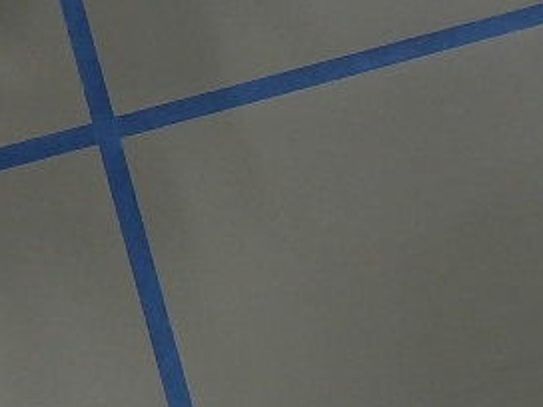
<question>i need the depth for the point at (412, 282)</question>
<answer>16.6 inches from the camera.</answer>
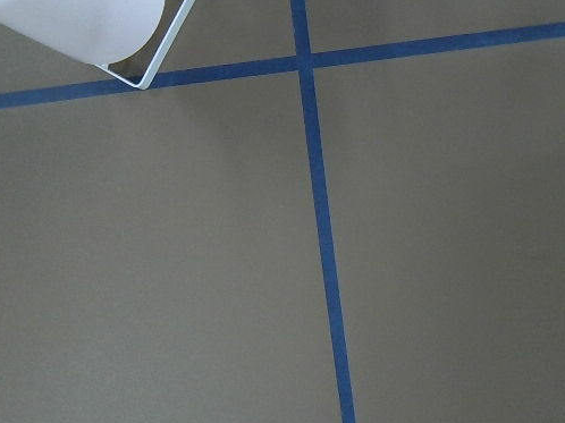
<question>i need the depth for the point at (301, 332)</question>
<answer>15.0 inches from the camera.</answer>
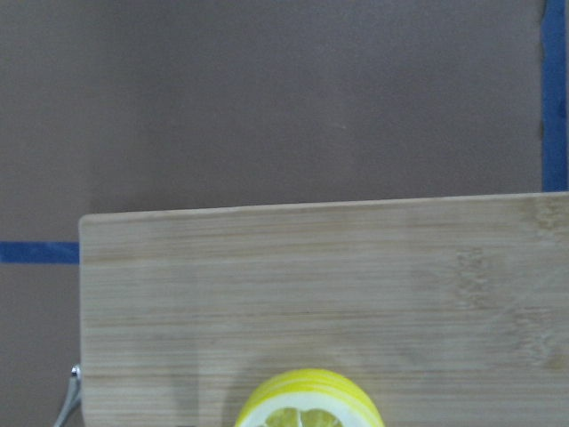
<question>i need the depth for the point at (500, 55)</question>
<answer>6.9 inches from the camera.</answer>
